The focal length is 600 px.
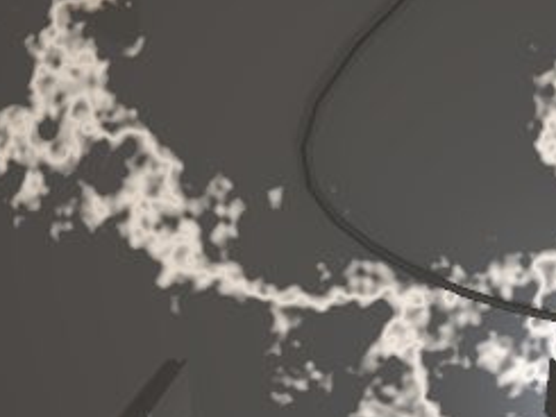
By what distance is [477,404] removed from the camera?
0.268m

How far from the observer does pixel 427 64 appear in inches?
9.94

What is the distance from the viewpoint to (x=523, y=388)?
0.265 meters

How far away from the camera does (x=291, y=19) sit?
25.5 centimetres

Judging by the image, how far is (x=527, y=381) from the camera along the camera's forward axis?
265 millimetres

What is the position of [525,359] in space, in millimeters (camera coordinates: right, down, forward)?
(119, 73, 263)

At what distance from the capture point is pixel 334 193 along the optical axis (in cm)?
26.2

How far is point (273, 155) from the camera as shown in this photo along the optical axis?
0.263 meters

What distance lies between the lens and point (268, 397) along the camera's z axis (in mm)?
276

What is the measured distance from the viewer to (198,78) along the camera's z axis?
0.262 metres
